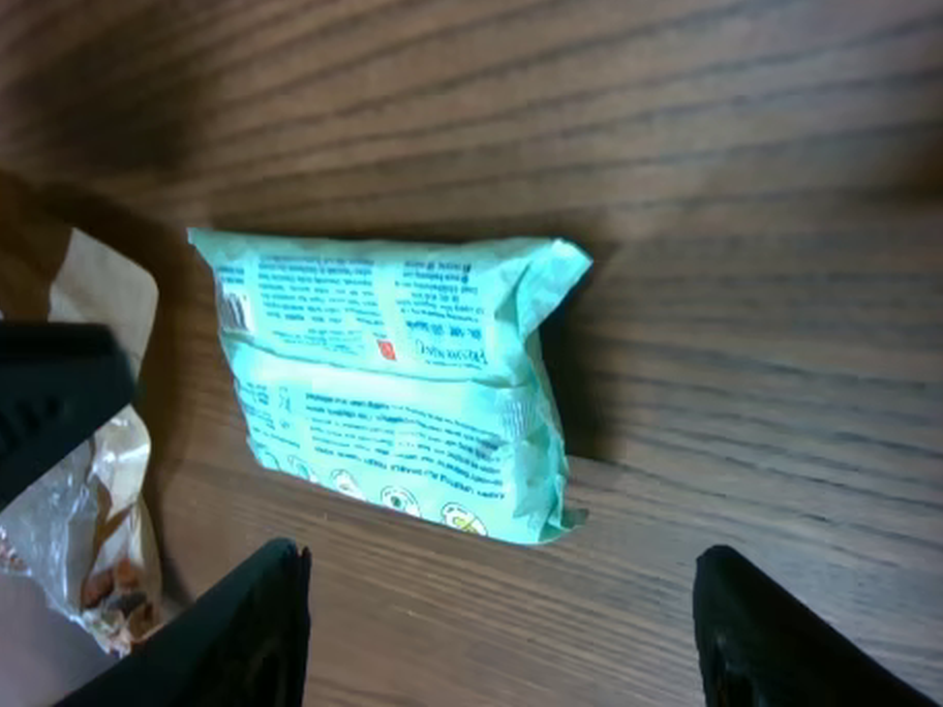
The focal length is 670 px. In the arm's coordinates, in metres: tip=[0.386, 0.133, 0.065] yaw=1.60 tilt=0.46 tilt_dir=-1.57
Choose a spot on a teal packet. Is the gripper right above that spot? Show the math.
Teal packet: pixel (377, 331)
Going straight down, the gripper lands at: (663, 369)
Gap right in the picture: about -0.060 m
Gap up in the picture: about 0.009 m
Picture right, in the arm's axes = (cos(yaw), sin(yaw)) = (cos(1.60), sin(1.60)) = (-0.029, 1.000)
Picture up, in the arm's axes = (-sin(yaw), cos(yaw)) = (-1.000, -0.029)
Move = gap right * picture right + gap up * picture up = -0.060 * (-0.029, 1.000) + 0.009 * (-1.000, -0.029) = (-0.007, -0.060) m
New position = tip + move = (0.386, 0.133) + (-0.007, -0.060) = (0.379, 0.073) m
Length of the move = sqrt((-0.007)^2 + (-0.060)^2) = 0.060 m
Lined up (within 0.02 m)? 0.060 >= 0.02, so no
